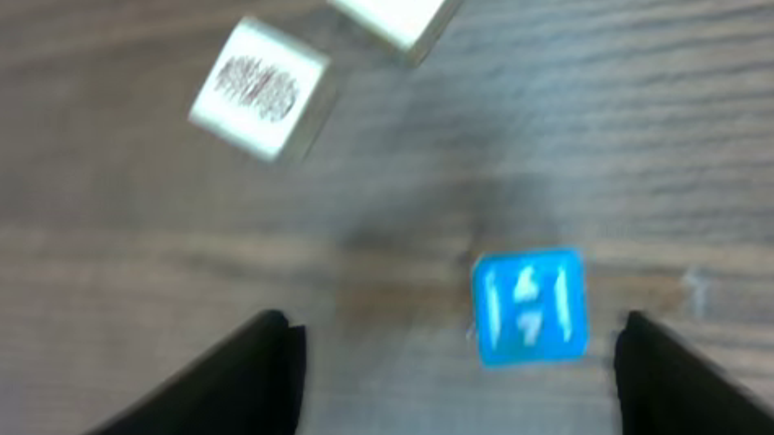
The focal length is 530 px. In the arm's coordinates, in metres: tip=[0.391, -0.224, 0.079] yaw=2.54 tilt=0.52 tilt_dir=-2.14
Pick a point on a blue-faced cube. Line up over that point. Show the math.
Blue-faced cube: at (528, 284)
Where the gripper would land: (443, 271)
Error right in the picture ≈ 0.025 m
Error up in the picture ≈ 0.001 m
Picture right, in the arm's axes = (cos(yaw), sin(yaw)) = (cos(2.54), sin(2.54)) = (-0.824, 0.566)
Picture up, in the arm's axes = (-sin(yaw), cos(yaw)) = (-0.566, -0.824)
Move = error right × picture right + error up × picture up = 0.025 × (-0.824, 0.566) + 0.001 × (-0.566, -0.824) = (-0.021, 0.013) m
New position = tip + move = (0.391, -0.224) + (-0.021, 0.013) = (0.370, -0.211) m
Length of the move = √((-0.021)² + 0.013²) = 0.025 m
Lined up before moving (within 0.02 m)? 0.025 ≥ 0.02, so no
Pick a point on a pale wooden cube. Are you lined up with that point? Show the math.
Pale wooden cube: at (264, 101)
Where the gripper would land: (443, 271)
Error right in the picture ≈ -0.051 m
Error up in the picture ≈ 0.052 m
Picture right, in the arm's axes = (cos(yaw), sin(yaw)) = (cos(2.54), sin(2.54)) = (-0.824, 0.566)
Picture up, in the arm's axes = (-sin(yaw), cos(yaw)) = (-0.566, -0.824)
Move = error right × picture right + error up × picture up = -0.051 × (-0.824, 0.566) + 0.052 × (-0.566, -0.824) = (0.013, -0.072) m
New position = tip + move = (0.391, -0.224) + (0.013, -0.072) = (0.404, -0.296) m
Length of the move = √(0.013² + (-0.072)²) = 0.073 m
Lined up (within 0.02 m)? 0.073 ≥ 0.02, so no
